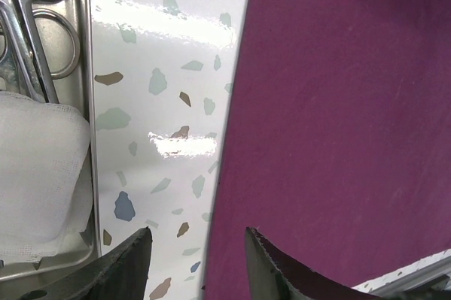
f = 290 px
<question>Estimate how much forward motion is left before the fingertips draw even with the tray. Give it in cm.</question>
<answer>4.8 centimeters</answer>
